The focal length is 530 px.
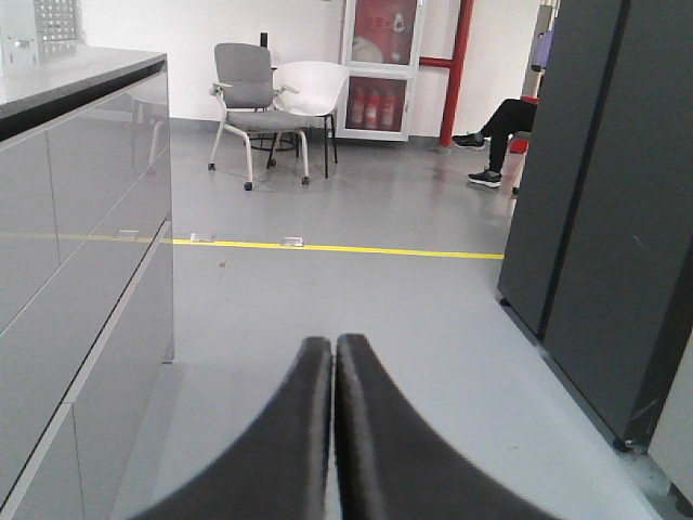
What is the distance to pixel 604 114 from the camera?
5.188 feet

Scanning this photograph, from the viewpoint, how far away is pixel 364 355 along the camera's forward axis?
0.344 ft

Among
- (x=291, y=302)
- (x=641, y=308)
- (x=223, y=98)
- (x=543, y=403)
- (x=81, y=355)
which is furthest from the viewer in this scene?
(x=223, y=98)

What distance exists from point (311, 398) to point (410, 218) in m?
3.128

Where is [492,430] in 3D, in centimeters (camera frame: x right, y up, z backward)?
(44.9, -54.5, -150.5)

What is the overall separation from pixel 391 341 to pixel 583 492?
2.437 ft

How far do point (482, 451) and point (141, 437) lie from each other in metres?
0.886

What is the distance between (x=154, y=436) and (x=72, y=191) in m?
0.864

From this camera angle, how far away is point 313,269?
2.397 metres

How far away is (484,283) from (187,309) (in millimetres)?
1294

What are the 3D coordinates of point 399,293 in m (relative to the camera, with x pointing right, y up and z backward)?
(0.284, -0.241, -2.257)

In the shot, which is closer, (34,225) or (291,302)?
(34,225)

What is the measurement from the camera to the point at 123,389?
1078 mm

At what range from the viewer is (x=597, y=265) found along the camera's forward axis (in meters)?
1.589

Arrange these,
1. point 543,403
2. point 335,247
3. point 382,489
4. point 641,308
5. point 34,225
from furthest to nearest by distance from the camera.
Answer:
point 335,247 > point 543,403 > point 641,308 > point 34,225 > point 382,489

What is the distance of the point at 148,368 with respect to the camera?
1.310m

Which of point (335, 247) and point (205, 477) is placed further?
point (335, 247)

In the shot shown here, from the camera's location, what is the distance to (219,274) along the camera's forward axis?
89.37 inches

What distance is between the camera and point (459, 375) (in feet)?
5.703

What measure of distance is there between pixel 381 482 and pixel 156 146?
1.274 meters

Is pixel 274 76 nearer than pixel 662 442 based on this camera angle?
No

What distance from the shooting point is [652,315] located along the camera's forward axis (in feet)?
4.432

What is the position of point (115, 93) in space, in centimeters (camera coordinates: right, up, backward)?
(-36.2, 23.8, -90.3)
